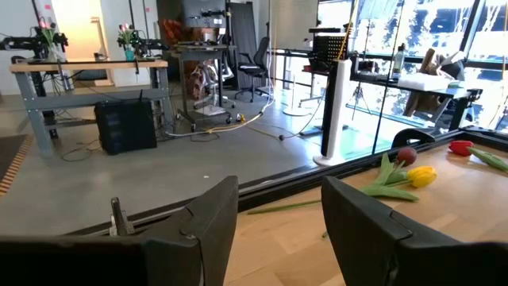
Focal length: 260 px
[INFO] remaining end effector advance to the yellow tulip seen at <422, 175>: 292 mm
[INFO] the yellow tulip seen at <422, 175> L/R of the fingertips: right
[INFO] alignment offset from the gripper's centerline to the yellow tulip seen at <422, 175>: right: 269 mm, down: 138 mm
